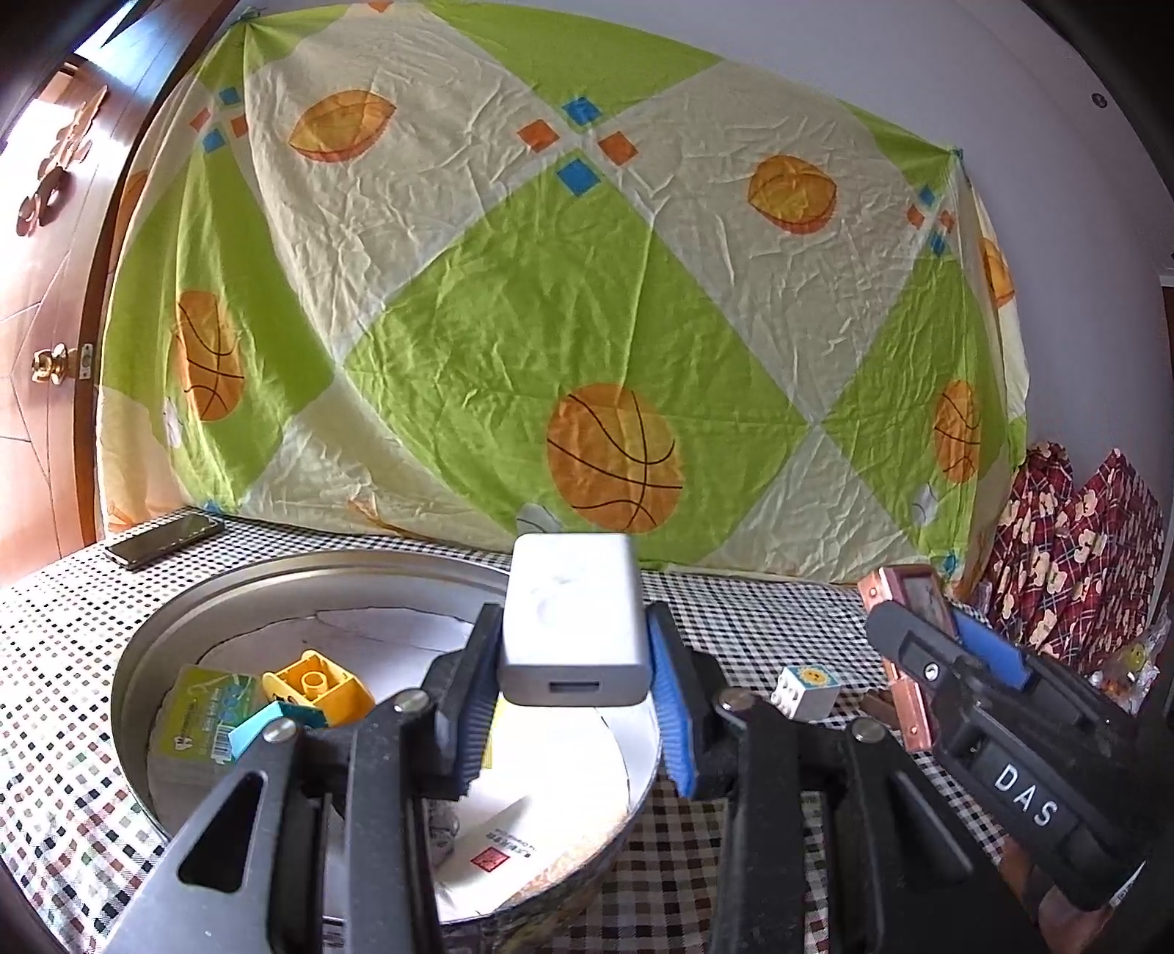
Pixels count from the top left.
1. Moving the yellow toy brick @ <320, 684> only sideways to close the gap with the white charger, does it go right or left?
Right
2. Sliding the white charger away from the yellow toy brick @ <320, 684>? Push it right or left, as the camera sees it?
Right
